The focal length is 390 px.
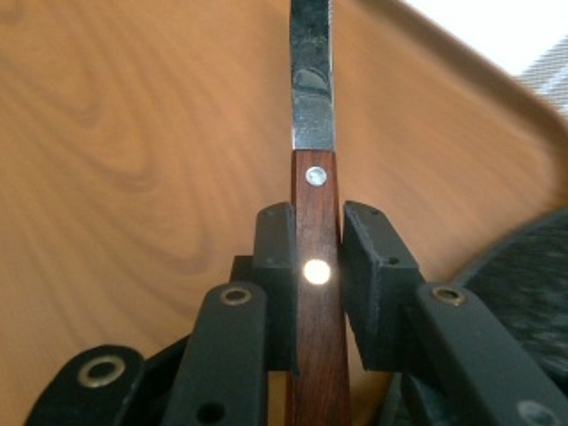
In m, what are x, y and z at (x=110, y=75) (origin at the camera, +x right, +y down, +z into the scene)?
(-0.086, -0.069, 0.191)

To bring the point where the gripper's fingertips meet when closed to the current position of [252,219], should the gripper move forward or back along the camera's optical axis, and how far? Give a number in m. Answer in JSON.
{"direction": "forward", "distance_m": 0.047}

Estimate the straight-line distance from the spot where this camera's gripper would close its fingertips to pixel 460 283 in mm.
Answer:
51

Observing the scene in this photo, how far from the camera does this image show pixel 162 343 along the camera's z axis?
14.6cm

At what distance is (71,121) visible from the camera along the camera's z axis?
0.604ft

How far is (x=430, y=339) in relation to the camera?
0.06 meters

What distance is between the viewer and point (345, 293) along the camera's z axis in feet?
0.30

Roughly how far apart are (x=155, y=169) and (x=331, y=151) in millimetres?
98

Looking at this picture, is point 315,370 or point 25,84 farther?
point 25,84

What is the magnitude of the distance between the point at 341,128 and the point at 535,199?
0.268 ft

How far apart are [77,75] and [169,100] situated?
0.05m

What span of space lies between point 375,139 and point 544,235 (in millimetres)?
72

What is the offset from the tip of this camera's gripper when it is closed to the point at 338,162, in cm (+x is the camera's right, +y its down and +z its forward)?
(1.5, -3.0, 5.2)

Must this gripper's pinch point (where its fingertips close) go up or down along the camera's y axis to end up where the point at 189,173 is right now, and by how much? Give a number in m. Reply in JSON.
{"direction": "up", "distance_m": 0.026}

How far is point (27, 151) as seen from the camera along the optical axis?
18.1 centimetres

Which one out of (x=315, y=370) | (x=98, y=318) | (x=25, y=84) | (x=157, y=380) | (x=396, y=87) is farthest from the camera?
(x=25, y=84)

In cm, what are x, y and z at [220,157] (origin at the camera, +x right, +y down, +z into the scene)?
(-2.8, -2.5, 17.0)

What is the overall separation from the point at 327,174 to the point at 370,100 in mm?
87

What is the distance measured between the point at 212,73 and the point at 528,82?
14.5cm

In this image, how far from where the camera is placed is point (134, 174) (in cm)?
17.1

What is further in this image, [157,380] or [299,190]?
[299,190]

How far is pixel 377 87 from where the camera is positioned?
17.4 cm

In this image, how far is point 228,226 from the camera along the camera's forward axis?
15.9cm

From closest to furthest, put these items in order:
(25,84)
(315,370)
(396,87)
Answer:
(315,370) < (396,87) < (25,84)

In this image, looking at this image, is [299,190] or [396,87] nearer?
[299,190]

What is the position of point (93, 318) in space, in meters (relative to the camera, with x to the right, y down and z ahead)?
(-0.076, 0.042, 0.152)

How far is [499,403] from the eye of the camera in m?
0.05
